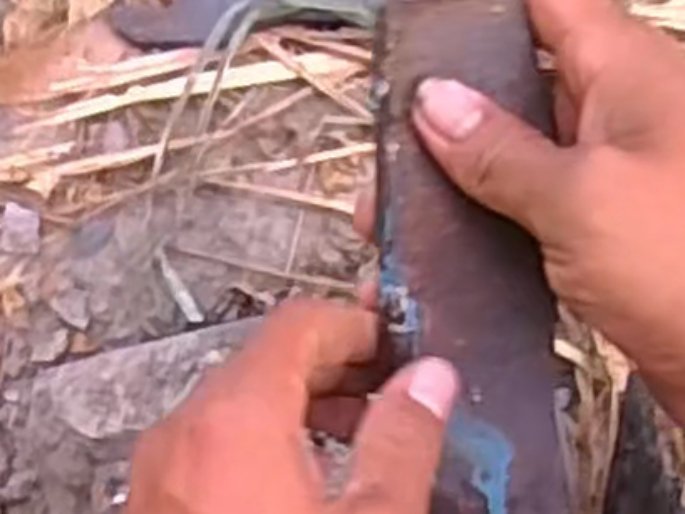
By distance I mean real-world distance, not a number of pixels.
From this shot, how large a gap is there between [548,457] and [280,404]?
0.108m

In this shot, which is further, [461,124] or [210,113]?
[210,113]

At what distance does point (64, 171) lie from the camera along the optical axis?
575mm

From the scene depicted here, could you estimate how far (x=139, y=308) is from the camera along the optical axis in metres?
0.576

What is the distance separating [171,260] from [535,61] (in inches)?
10.08

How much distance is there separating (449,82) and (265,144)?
24.4 cm

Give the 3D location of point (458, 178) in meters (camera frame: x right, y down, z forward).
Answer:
(0.030, -0.021, 0.345)

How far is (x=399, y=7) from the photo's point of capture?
1.121ft

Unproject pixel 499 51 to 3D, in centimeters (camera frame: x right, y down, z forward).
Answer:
(4.2, -5.5, 35.4)

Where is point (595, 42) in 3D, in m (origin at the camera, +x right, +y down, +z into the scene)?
(0.063, -0.054, 0.334)

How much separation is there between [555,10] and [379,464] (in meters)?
0.126

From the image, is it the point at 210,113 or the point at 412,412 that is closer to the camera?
the point at 412,412

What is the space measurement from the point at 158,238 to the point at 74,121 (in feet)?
0.221

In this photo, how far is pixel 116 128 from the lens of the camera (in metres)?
0.577

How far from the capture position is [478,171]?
0.341 meters

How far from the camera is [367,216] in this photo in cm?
36.4

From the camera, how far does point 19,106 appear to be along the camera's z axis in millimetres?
576

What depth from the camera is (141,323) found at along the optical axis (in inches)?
22.71

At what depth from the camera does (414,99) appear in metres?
0.345

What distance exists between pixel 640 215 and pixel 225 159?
30.5cm
